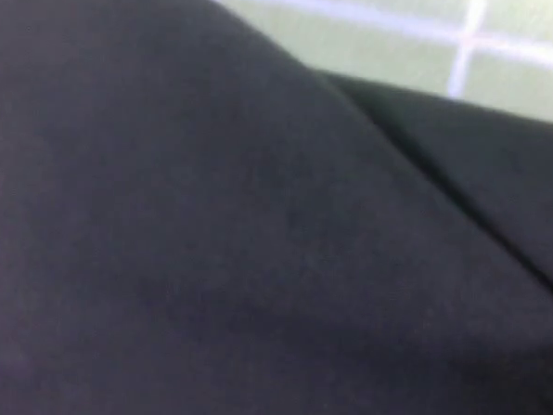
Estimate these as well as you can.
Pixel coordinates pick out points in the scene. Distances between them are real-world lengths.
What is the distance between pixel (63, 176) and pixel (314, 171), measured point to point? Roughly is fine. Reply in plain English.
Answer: It's about 41 mm.
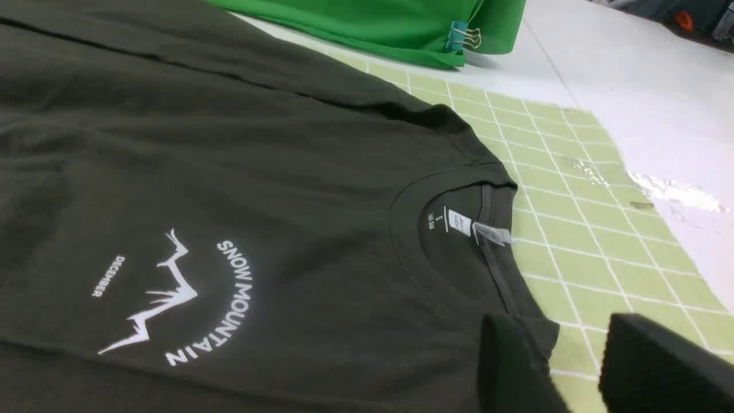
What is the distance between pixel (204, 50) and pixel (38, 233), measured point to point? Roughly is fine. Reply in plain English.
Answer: It's about 276 mm.
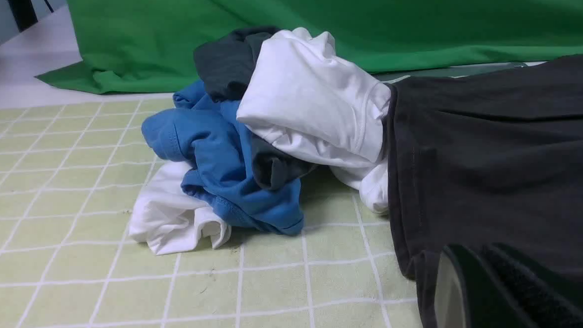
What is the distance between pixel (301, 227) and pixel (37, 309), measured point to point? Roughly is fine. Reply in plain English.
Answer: It's about 187 mm.
